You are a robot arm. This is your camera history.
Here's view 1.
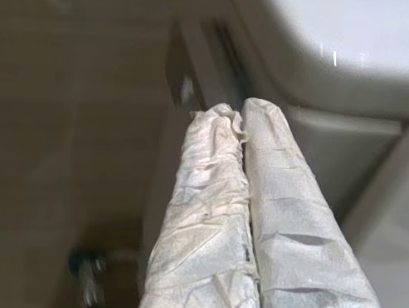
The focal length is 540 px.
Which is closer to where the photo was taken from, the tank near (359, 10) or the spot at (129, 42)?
tank near (359, 10)
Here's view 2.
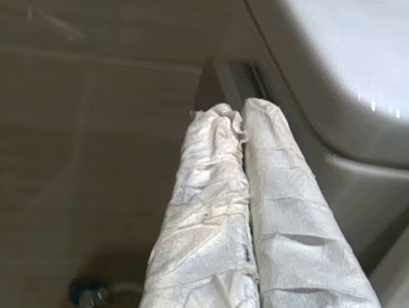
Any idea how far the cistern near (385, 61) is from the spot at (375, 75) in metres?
0.017
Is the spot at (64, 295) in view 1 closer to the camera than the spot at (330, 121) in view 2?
No.
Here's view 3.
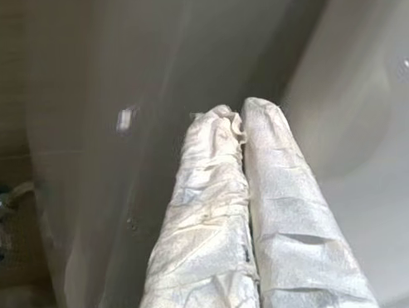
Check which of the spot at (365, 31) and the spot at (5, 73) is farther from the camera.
spot at (5, 73)
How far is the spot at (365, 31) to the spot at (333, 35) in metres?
0.009
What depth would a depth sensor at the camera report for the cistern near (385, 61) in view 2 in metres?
0.255
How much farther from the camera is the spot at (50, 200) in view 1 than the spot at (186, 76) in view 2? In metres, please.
0.120
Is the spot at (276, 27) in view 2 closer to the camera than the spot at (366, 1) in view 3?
No.
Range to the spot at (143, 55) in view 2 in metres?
0.490
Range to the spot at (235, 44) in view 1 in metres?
0.288
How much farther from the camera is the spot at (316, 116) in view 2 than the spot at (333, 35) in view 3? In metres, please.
0.103
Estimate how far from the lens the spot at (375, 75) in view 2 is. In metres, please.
0.243
